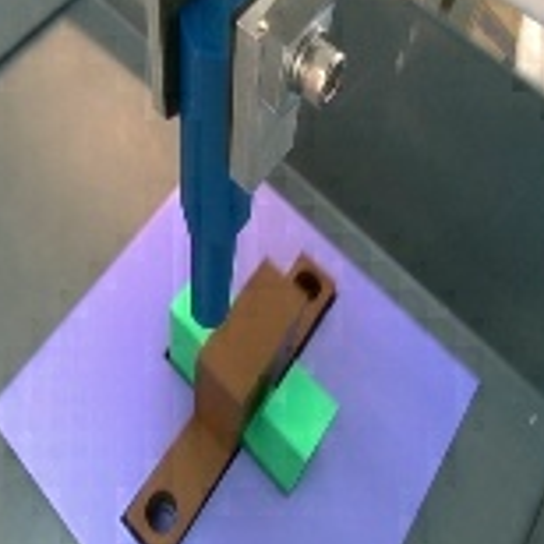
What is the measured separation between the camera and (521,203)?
40.2cm

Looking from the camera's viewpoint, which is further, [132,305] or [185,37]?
[132,305]

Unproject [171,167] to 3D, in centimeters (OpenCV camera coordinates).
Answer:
(-9.1, -7.1, 48.9)

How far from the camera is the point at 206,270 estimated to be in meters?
0.187

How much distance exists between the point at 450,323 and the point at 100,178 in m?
0.308

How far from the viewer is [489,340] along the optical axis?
46.5cm

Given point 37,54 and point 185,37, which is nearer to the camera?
point 185,37

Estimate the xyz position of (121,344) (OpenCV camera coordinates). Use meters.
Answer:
(-0.101, 0.037, 0.363)

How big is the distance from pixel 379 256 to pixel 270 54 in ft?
1.260

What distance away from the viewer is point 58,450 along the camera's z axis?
1.086ft

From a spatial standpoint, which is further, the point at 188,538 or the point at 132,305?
the point at 132,305

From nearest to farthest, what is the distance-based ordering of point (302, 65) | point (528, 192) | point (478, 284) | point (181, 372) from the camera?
point (302, 65) < point (181, 372) < point (528, 192) < point (478, 284)

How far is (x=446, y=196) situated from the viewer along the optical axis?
43.2 cm

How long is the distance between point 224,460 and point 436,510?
167 mm

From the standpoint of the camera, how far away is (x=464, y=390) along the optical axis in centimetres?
38.9

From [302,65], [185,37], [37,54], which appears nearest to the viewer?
[302,65]

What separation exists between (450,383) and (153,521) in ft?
0.675

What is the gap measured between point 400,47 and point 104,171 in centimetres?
25.7

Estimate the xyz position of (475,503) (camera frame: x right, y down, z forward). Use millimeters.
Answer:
(141, 122, 420)

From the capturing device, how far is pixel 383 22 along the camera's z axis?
0.389 meters

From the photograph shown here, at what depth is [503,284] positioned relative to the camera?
438 millimetres

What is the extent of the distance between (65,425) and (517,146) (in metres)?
0.322

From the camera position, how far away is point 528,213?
403mm
